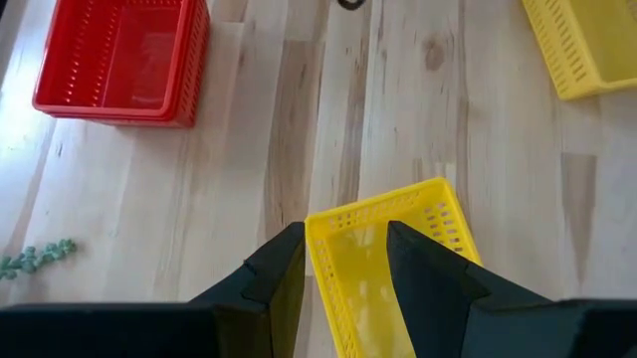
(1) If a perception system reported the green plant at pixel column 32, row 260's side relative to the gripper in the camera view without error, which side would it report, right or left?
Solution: left
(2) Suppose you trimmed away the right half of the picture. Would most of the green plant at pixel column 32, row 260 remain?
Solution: yes
